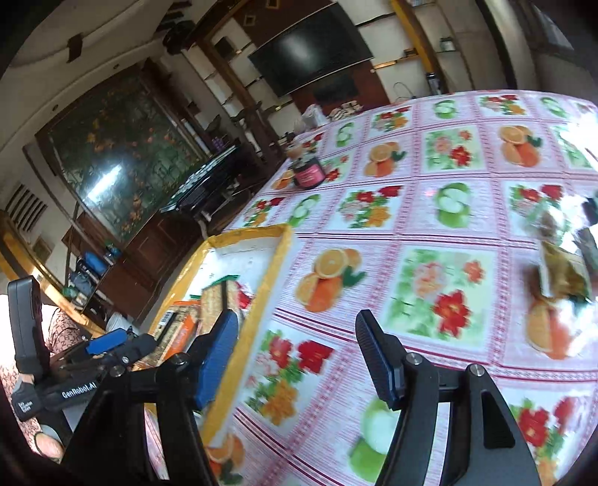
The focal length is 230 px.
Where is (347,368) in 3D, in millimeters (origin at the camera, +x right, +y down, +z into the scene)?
(41, 95, 170)

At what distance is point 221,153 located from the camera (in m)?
1.890

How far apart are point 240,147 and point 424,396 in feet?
6.473

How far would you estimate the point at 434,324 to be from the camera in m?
0.154

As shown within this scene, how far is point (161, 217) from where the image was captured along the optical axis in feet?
8.290

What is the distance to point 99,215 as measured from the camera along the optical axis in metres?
1.983

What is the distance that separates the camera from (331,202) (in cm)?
35.8

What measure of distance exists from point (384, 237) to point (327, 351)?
0.141 meters

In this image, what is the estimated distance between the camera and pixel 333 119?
199.4 cm

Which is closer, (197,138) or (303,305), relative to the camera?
(303,305)

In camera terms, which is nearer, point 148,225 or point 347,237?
point 347,237

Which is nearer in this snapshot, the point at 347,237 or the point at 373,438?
the point at 373,438

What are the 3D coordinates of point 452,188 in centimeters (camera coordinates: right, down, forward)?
(19.5, -8.1, 23.3)

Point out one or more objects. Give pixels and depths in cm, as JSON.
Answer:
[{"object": "fruit-print tablecloth", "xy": [429, 284], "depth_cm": 17.9}]

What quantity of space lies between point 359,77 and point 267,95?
3.785 feet

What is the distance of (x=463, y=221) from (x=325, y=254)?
0.170 m

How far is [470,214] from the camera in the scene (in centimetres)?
19.5

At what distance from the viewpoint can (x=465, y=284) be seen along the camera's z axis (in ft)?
0.517
